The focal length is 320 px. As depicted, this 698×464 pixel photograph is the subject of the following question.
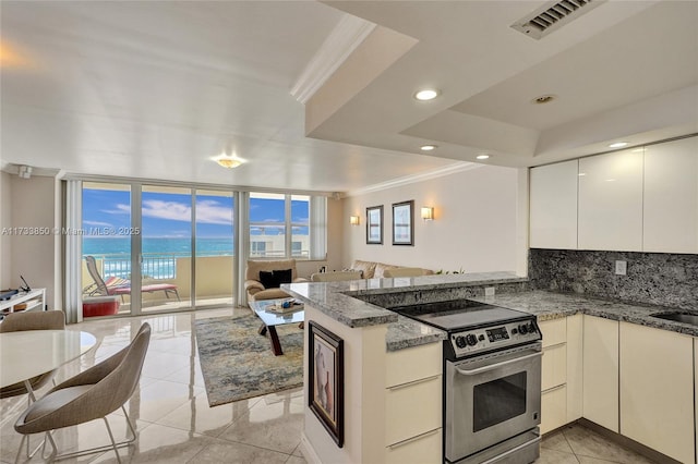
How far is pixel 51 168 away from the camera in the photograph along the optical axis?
470 centimetres

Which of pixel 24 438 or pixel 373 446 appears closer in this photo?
pixel 373 446

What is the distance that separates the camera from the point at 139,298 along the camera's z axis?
19.1 feet

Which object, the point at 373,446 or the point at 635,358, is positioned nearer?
the point at 373,446

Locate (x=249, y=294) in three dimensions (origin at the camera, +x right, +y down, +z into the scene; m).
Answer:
(-1.81, 1.14, 5.86)

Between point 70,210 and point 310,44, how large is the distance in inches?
225

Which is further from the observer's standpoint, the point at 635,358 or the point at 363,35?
the point at 635,358

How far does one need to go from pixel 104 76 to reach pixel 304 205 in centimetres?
576

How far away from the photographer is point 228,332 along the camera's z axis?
467 centimetres

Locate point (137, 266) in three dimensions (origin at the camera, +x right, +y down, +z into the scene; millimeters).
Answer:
(-3814, 621, 5836)

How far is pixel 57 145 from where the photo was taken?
3.55m

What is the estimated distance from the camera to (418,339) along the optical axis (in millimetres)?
1529

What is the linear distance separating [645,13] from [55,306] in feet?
22.4

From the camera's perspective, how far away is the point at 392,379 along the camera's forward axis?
1.46m

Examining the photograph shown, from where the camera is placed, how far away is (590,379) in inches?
87.7

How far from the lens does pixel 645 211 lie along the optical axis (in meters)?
2.23

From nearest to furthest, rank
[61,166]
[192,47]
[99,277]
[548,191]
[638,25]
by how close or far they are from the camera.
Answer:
[638,25] → [192,47] → [548,191] → [61,166] → [99,277]

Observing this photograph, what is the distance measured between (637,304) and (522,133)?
1.55 metres

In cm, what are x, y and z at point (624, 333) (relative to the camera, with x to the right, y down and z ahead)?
(178, 66, 209)

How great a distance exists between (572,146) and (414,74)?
172cm

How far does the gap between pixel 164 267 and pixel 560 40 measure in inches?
287

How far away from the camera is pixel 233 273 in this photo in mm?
6539

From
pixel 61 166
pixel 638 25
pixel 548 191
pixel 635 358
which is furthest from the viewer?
pixel 61 166
